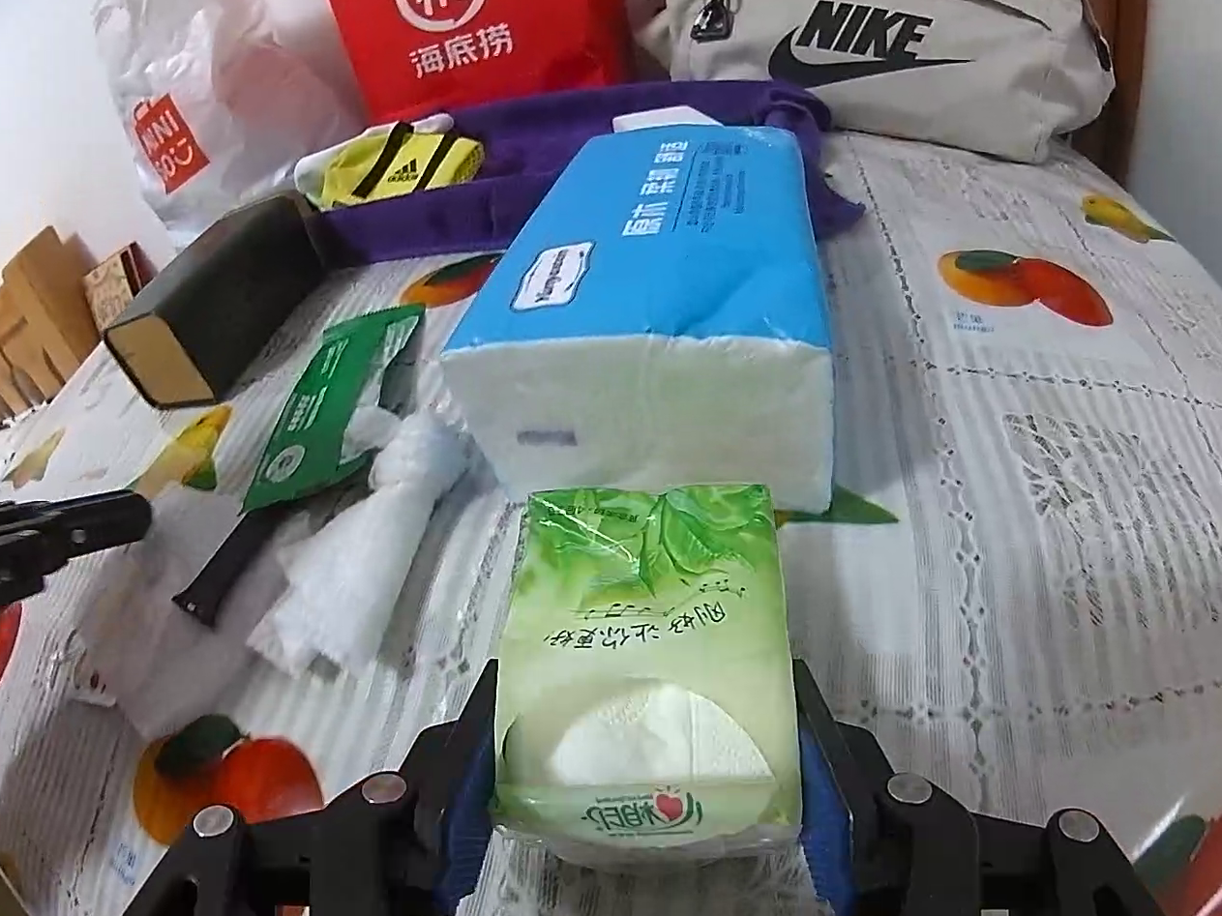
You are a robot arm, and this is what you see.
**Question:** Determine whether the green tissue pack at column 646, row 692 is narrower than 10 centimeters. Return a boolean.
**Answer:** True

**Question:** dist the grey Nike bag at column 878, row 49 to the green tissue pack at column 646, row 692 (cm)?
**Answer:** 43.0

